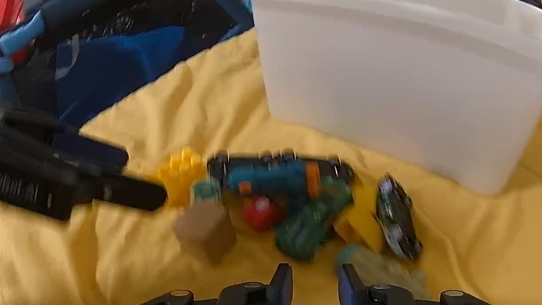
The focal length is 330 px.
1. I want to know how far the tan cube is from the camera.
approx. 186mm
2. What's the actual width across the tan cube?
approx. 37mm
